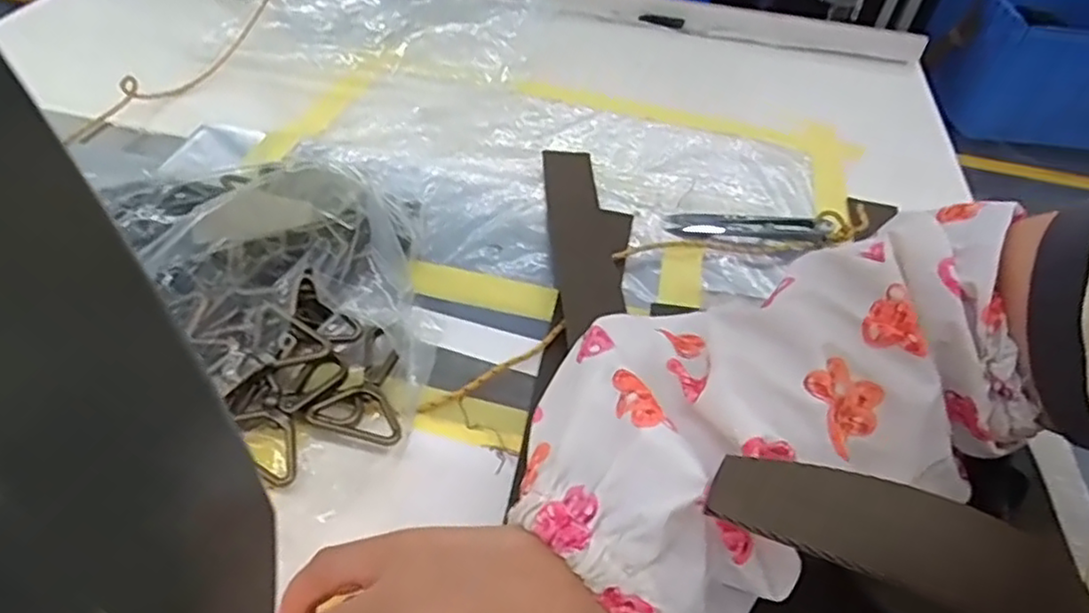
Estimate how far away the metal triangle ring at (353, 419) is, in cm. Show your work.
Opposite edges: (307, 409), (402, 436)
Physical span ≈ 4.4 cm
Apparent span = √((402 - 307)² + (436 - 409)²) = 99 px
Focal length ≈ 670 px
Distance = focal length × physical span / apparent span = 670 × 4.4 / 99 = 29.8 cm
